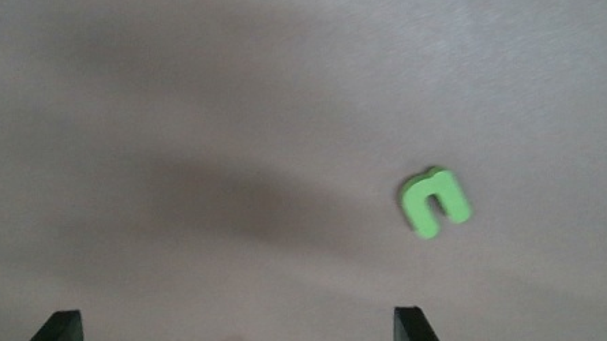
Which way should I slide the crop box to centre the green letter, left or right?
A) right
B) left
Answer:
A) right
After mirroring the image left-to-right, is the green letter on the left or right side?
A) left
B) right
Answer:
A) left
